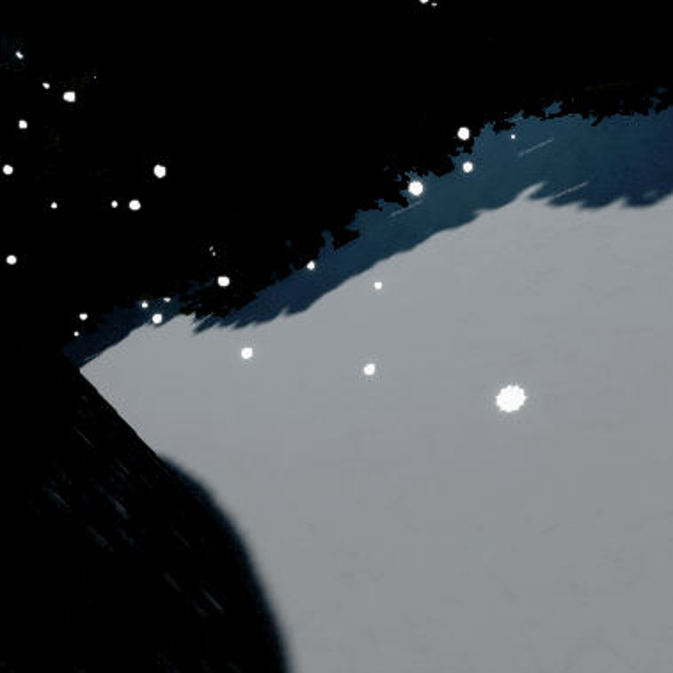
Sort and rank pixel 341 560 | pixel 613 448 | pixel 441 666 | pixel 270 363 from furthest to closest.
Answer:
pixel 270 363 > pixel 341 560 > pixel 613 448 > pixel 441 666

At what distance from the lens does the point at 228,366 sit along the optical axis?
8534mm

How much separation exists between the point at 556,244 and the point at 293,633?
4.62 meters

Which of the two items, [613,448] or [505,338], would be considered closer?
[613,448]

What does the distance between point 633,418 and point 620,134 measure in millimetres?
5862

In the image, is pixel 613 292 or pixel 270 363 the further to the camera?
pixel 270 363

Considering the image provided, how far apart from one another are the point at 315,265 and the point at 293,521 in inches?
241

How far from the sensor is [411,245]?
8581mm

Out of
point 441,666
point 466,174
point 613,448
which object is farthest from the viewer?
point 466,174

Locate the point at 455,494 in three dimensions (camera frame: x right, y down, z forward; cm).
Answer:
(87, 112, 411)

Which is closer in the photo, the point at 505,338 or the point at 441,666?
the point at 441,666

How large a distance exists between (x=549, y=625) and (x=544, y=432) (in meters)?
1.39

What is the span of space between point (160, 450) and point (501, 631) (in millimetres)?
5246

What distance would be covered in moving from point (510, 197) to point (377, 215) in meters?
3.38

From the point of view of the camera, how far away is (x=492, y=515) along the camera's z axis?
3.78 metres

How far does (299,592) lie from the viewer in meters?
4.25

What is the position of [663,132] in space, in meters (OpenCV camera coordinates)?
(4.48, -2.80, 7.05)

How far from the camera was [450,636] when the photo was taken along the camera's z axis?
10.9 ft

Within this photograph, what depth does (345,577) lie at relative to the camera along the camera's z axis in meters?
4.11

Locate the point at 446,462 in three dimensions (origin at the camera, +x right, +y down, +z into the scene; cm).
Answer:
(87, 96, 442)

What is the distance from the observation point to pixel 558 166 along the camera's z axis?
806 cm

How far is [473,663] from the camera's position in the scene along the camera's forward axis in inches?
123

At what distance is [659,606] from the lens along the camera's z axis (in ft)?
9.06
